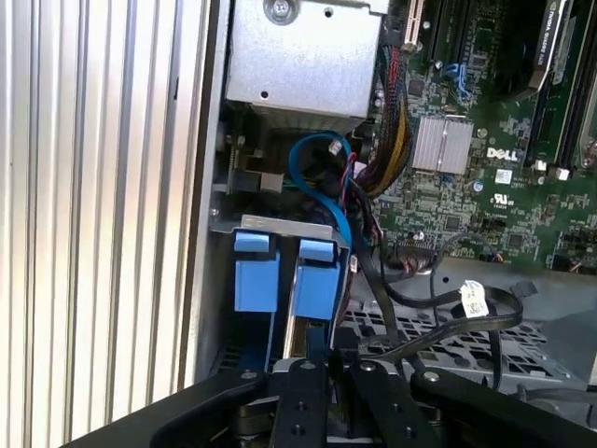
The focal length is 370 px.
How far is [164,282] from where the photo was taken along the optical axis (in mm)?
350

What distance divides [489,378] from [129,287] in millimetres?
314

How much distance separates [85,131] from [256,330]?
233 millimetres

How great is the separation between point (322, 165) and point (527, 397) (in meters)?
0.192

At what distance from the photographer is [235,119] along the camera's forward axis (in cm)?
18.5

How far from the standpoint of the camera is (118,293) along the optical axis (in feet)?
1.156

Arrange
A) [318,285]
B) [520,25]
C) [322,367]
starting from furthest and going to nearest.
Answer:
[520,25] > [318,285] > [322,367]

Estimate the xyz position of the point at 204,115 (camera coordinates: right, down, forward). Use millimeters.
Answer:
(-41, -49, 158)

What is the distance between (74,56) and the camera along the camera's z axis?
316 millimetres

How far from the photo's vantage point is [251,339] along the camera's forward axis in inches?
11.85

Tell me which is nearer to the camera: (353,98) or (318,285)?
(353,98)

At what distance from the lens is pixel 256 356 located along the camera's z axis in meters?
0.275

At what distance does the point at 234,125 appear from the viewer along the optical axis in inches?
7.33

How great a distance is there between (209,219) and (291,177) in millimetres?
86

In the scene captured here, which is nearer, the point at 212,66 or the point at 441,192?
the point at 212,66

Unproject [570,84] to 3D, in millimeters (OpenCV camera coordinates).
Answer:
(202, -107, 271)

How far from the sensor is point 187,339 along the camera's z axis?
175 millimetres

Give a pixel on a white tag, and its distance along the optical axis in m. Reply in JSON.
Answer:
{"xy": [473, 301], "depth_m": 0.209}

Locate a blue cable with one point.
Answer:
(342,223)
